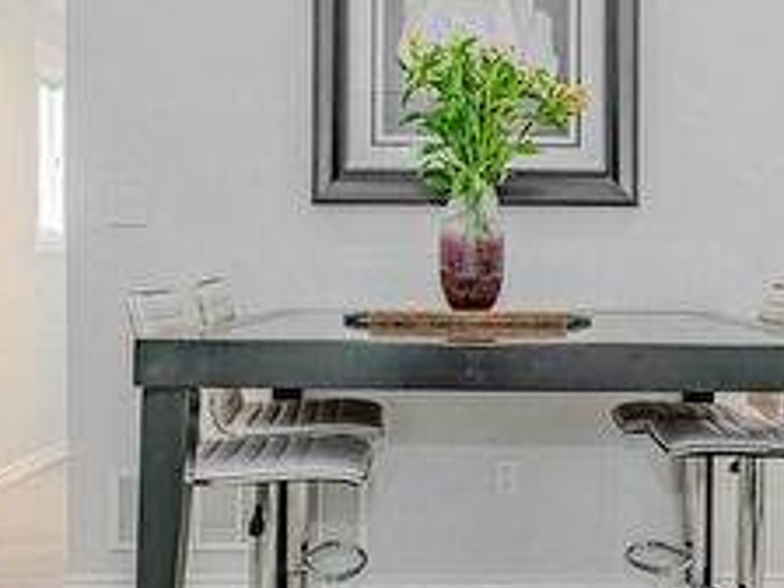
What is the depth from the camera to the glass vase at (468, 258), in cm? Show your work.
Edges: (486, 191), (486, 312)
True size parallel to the image plane ≈ 27.9 cm
Apparent size = 312 - 191 = 121 px
Focal length ≈ 1220 px
Depth = focal length × true size / apparent size = 1220 × 27.9 / 121 = 281.3 cm
